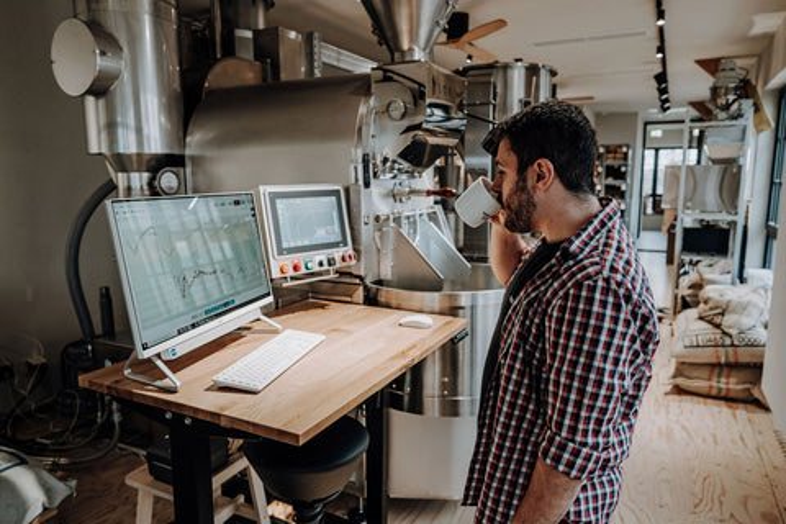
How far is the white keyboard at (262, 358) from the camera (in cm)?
160.7
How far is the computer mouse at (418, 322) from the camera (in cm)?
206.6
